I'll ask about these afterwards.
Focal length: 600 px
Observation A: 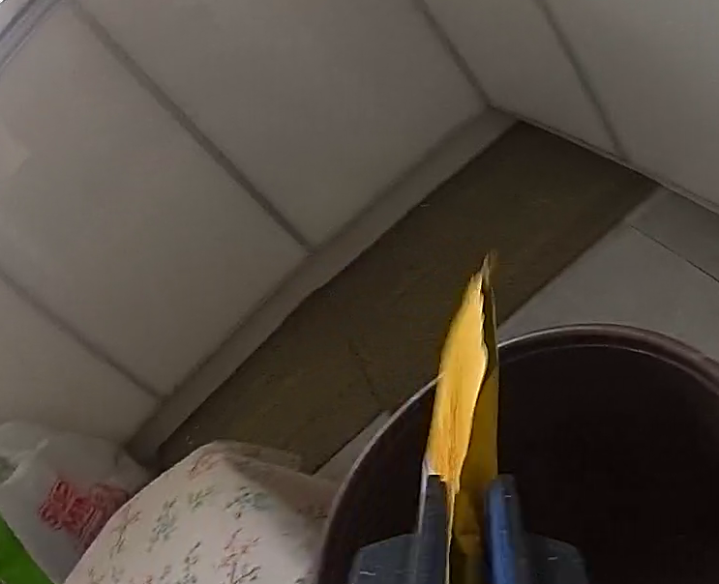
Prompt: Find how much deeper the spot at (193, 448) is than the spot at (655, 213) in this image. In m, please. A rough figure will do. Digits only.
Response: 0.36

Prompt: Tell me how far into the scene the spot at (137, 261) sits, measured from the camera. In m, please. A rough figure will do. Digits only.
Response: 0.96

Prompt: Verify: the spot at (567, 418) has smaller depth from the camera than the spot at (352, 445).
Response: Yes.

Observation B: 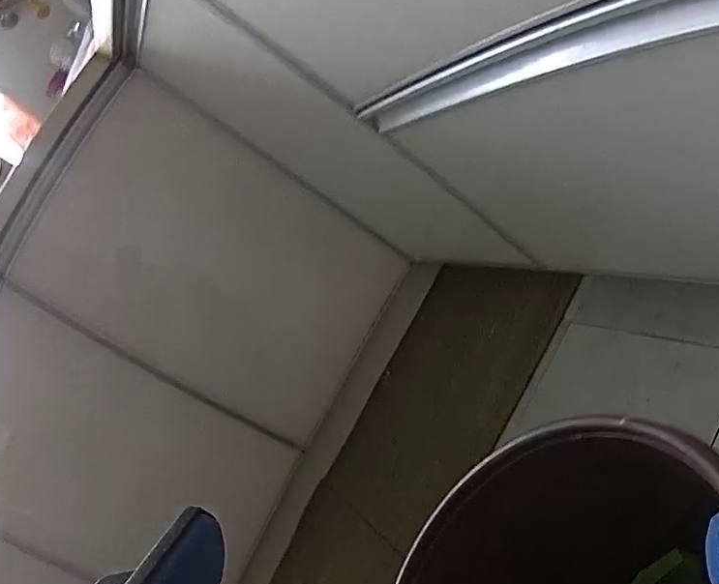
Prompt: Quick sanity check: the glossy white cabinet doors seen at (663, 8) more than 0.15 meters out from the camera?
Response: Yes.

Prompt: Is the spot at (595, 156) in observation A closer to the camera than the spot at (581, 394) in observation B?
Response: No.

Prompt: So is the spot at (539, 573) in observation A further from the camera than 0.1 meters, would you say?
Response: No.

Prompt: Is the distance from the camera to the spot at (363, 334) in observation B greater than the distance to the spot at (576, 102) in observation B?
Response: Yes.

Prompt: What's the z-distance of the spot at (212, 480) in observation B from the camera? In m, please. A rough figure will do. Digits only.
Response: 0.99

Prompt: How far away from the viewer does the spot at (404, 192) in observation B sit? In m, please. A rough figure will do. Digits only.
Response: 0.79

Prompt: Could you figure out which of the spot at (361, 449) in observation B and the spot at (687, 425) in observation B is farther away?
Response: spot at (361, 449) in observation B

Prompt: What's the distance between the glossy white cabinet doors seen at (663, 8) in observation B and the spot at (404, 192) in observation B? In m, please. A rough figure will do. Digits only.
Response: 0.53

